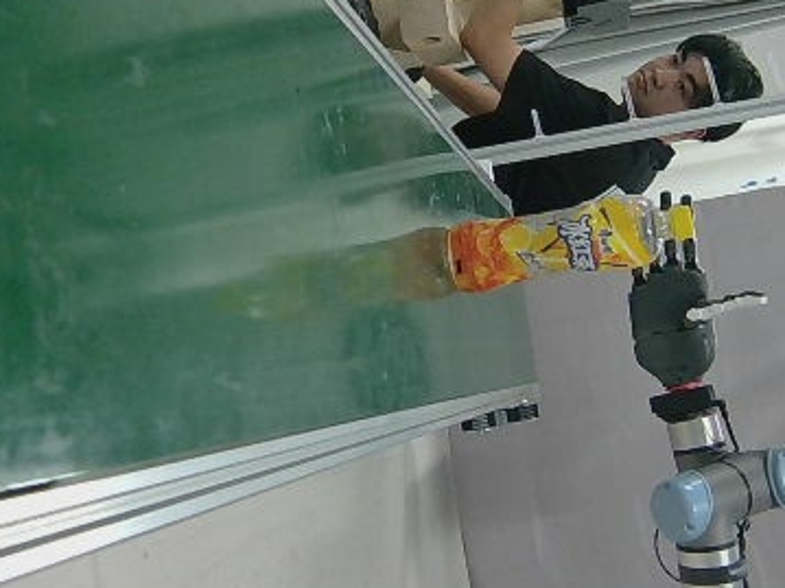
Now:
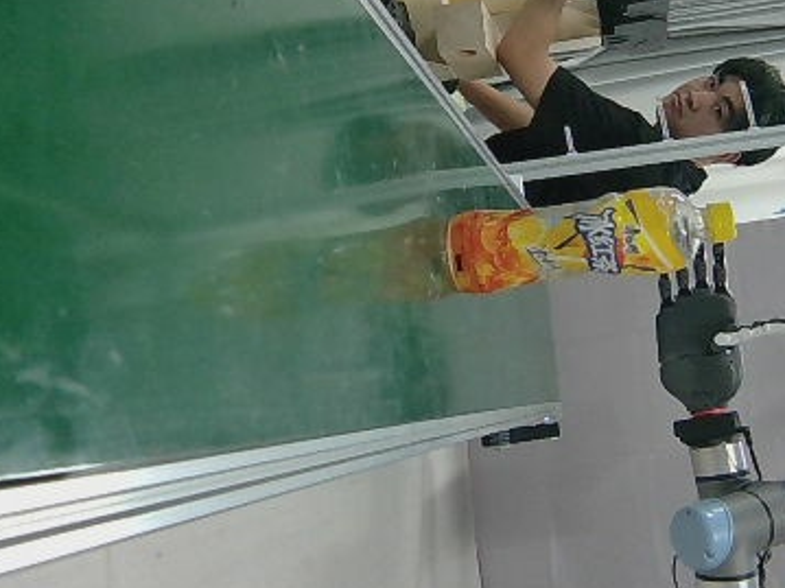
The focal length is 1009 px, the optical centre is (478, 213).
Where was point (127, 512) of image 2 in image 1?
[111, 518]
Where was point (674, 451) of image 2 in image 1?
[652, 426]
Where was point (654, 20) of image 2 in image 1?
[616, 0]
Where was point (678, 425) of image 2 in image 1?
[655, 400]
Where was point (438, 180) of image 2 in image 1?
[407, 168]
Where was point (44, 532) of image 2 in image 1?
[31, 542]
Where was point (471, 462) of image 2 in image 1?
[452, 447]
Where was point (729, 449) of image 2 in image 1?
[705, 422]
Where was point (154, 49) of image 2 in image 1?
[119, 58]
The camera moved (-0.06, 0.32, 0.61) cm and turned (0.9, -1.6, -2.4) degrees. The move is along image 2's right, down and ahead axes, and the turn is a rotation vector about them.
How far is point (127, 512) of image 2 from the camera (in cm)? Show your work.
Match in image 1: (111, 518)
Lens distortion: small
With the camera's turn undone = (111, 518) rotated by (-0.9, 1.6, 2.4) degrees = (128, 517)
Disparity in y = 517 - 512 = 5 px, too small to triangulate
Estimated depth ≈ 27.3 cm
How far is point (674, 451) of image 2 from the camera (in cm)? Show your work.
Match in image 1: (652, 426)
Lens distortion: small
With the camera's turn undone = (652, 426) rotated by (-0.9, 1.6, 2.4) degrees = (672, 452)
Disparity in x = 672 - 674 = -2 px, too small to triangulate
Estimated depth ≈ 167.8 cm
